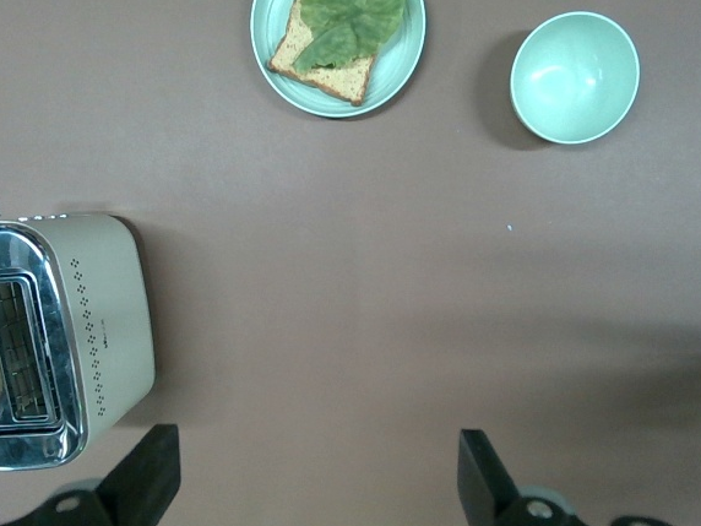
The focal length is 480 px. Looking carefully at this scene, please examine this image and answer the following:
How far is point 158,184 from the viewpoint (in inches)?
23.59

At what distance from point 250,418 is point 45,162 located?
0.424 meters

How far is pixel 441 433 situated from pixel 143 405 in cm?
40.7

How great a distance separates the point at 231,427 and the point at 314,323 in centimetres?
18.9

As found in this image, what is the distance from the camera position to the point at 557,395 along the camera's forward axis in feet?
2.021

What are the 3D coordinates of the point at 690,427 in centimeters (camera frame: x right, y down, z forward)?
(44.7, 21.6, 61.4)

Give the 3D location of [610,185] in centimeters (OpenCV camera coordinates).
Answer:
(31.6, -9.4, 57.6)

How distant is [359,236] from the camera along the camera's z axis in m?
0.598

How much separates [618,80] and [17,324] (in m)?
0.675

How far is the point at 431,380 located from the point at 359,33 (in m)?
0.430

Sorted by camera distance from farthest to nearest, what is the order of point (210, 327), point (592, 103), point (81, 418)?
point (210, 327), point (592, 103), point (81, 418)

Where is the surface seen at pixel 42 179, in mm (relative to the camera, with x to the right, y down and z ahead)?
(-394, -107, 604)

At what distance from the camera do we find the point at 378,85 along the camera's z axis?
561 millimetres

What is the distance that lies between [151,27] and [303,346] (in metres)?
0.433

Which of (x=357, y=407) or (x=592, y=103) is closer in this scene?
(x=592, y=103)

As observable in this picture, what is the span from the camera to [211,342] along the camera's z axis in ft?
2.053

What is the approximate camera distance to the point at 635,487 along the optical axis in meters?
0.629

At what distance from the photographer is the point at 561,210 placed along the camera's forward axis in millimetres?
583

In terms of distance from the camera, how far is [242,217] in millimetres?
601

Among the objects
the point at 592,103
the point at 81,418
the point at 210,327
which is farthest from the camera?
the point at 210,327

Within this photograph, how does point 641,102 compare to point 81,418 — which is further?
point 641,102

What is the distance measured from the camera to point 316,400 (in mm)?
631
